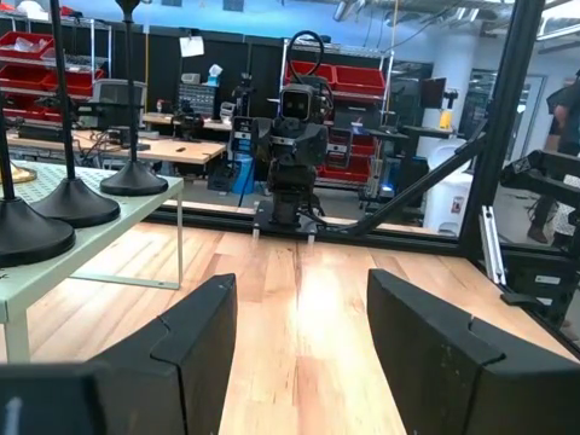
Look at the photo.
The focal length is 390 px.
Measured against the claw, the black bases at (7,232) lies left.
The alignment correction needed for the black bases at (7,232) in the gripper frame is 6.2 inches to the left and 1.0 inches down.
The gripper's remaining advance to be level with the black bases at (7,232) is 4.2 inches.
